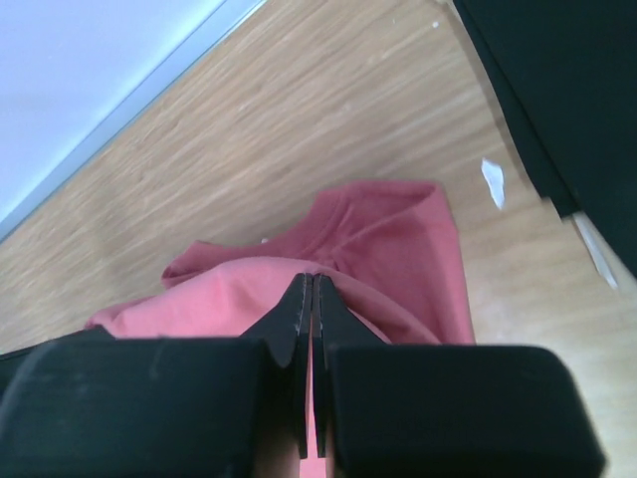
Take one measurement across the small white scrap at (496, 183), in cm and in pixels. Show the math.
Physical size: about 2.6 cm
Edges: (488, 161), (504, 203)
Size in pixels = sqrt((504 - 488)^2 + (203 - 161)^2) = 45 px
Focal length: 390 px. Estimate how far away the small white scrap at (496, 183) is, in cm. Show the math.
Distance = focal length * physical size / size in pixels = 390 * 2.6 / 45 = 22.5 cm
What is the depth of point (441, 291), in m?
0.246
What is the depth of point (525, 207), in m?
0.223
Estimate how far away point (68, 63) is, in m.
0.304
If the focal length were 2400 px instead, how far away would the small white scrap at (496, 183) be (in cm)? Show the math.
Distance = focal length * physical size / size in pixels = 2400 * 2.6 / 45 = 138.7 cm
